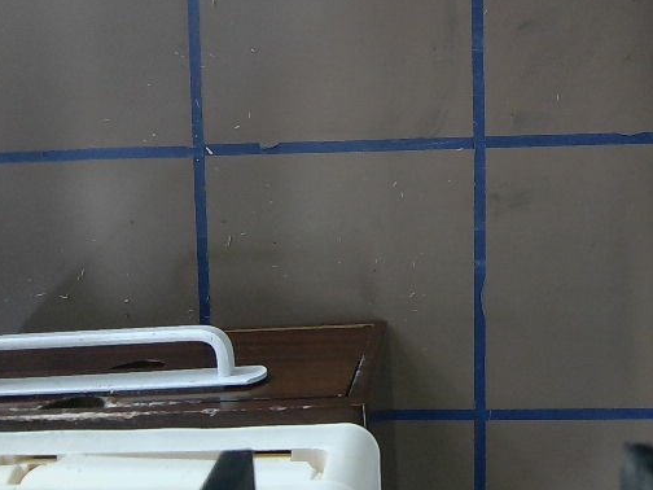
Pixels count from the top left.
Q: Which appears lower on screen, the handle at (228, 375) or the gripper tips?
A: In the 2D image, the gripper tips appear lower than the handle at (228, 375).
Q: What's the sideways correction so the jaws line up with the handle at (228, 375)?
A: To line the gripper up with the handle at (228, 375), it needs to move 12.1 centimeters to the left.
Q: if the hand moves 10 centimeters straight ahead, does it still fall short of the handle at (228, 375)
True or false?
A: True.
